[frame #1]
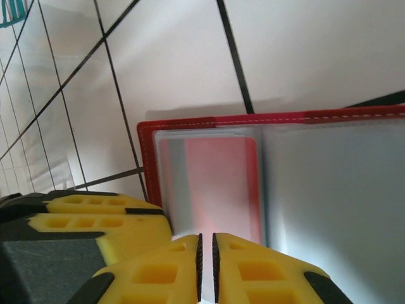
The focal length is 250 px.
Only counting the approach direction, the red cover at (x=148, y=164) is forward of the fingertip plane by 73 millimeters.
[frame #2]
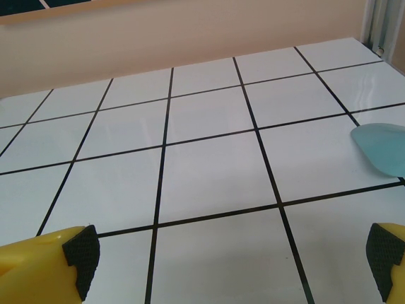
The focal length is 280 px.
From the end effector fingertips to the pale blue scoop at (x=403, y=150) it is 188 millimeters.
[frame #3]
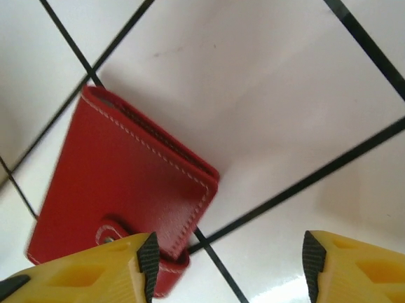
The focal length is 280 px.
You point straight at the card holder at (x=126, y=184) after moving 44 millimeters left and 3 millimeters up.
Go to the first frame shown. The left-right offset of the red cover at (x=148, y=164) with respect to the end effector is 37 millimeters left.
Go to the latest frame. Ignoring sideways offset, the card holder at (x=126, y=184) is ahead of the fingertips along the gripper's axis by 31 millimeters.
